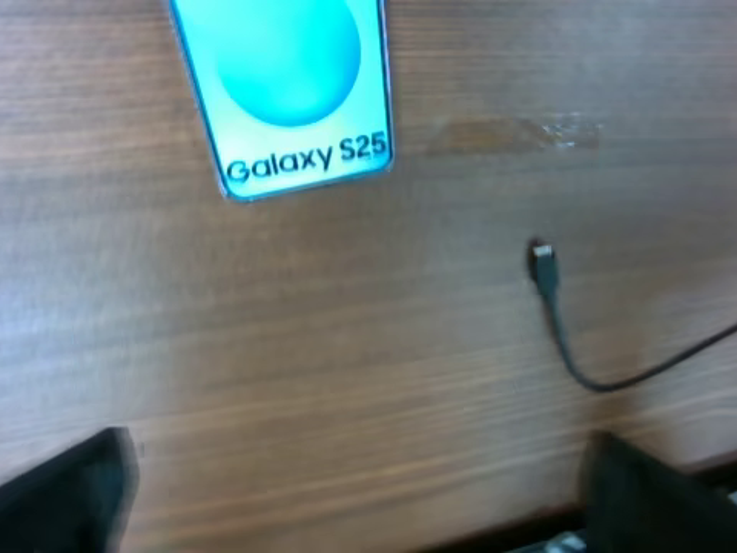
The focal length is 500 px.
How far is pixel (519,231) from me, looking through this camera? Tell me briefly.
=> Along the camera's viewing axis, pixel (519,231) is 10.1 inches out.
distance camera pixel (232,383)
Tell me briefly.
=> Seen from the camera, pixel (232,383) lies at a depth of 10.2 inches.
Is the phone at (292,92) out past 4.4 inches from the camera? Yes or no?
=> Yes.
